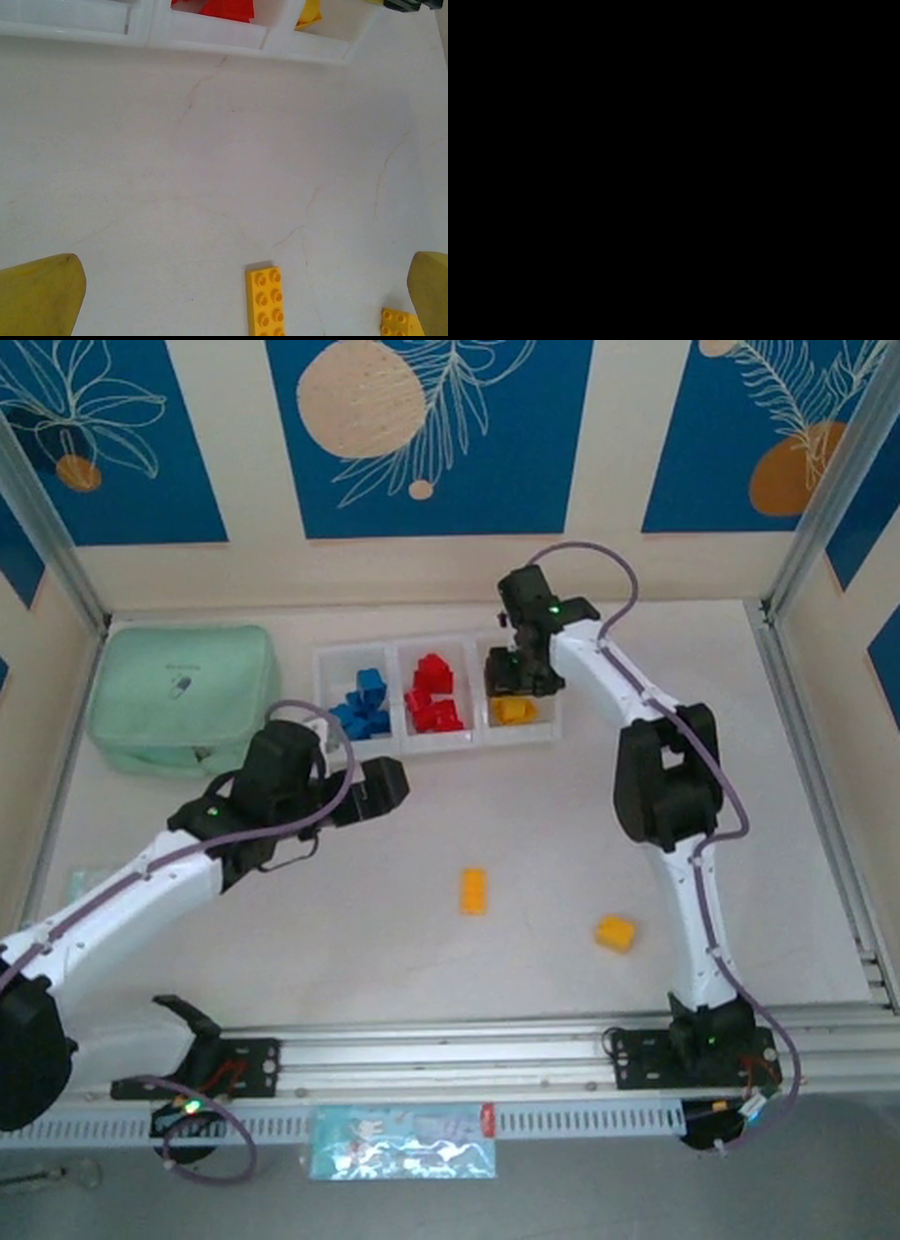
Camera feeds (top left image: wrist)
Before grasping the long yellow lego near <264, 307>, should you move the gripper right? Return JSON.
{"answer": true}
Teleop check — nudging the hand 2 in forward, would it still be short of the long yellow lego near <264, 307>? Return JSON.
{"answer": true}
